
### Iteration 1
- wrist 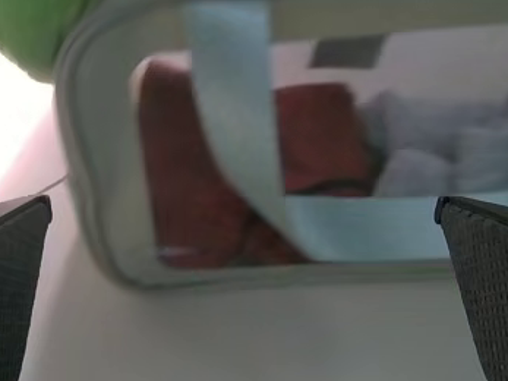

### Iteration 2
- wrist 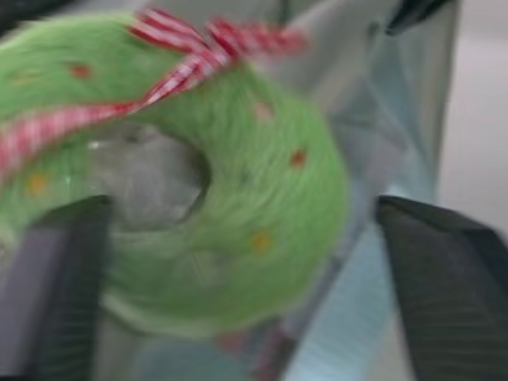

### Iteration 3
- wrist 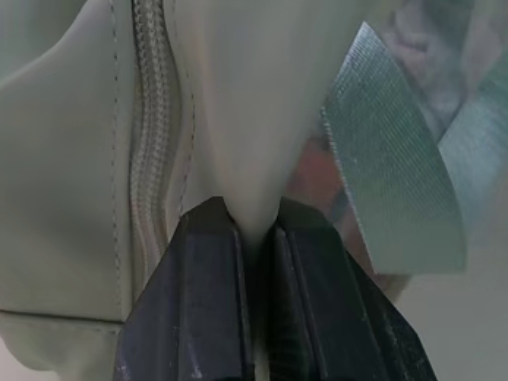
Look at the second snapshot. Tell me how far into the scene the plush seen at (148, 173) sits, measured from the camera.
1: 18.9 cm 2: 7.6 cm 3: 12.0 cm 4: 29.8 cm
3
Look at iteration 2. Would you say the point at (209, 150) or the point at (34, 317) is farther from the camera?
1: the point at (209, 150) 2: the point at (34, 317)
1
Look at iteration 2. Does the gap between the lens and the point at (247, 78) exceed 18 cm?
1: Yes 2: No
2
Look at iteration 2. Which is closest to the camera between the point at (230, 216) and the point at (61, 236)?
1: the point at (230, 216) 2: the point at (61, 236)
2
